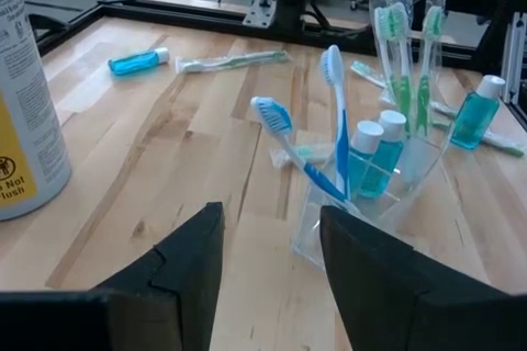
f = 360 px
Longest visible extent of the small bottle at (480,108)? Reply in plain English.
Probably 9.1 centimetres.
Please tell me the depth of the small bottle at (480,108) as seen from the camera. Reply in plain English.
I'd say 41.9 centimetres.
